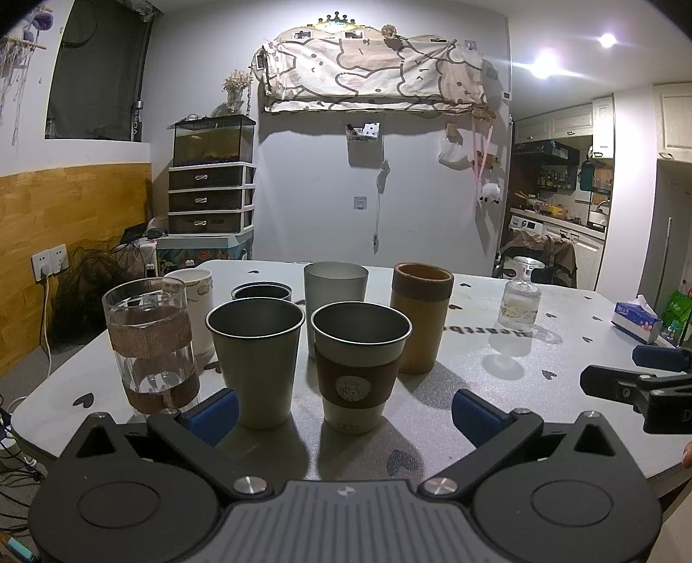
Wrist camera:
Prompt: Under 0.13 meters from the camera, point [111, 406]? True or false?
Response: False

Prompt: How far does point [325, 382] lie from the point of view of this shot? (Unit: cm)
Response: 26.9

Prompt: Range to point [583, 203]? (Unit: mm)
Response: 2351

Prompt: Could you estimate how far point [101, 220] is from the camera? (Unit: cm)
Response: 97.6

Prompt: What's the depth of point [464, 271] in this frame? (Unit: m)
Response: 1.449

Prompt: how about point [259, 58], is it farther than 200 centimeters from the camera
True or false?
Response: False

